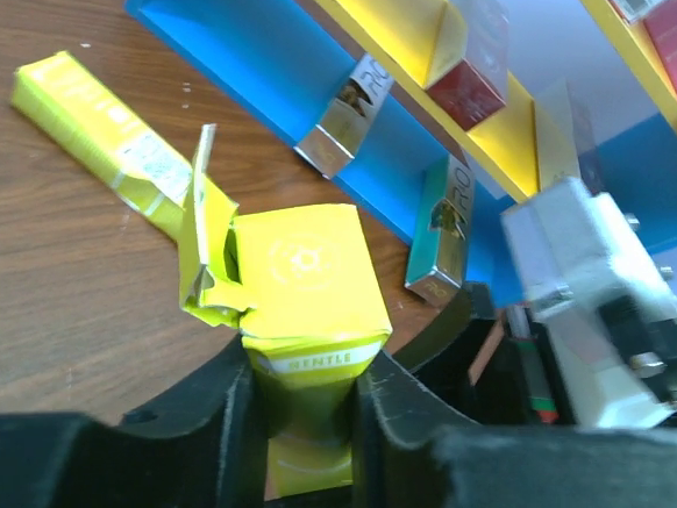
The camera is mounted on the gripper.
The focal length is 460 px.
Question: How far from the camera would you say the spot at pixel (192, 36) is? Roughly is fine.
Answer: I'd say 17in.

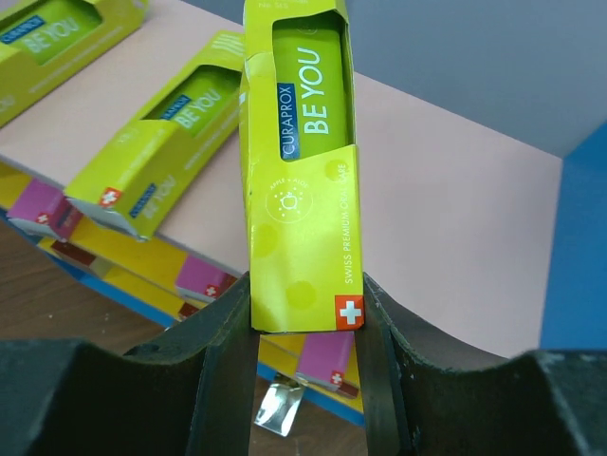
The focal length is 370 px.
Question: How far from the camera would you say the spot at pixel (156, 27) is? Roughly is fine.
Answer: I'd say 12in.

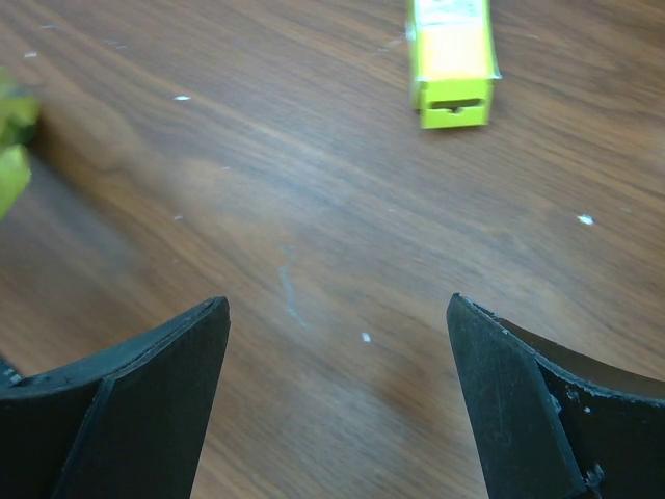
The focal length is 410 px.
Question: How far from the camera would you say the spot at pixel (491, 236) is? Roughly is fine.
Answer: I'd say 9in.

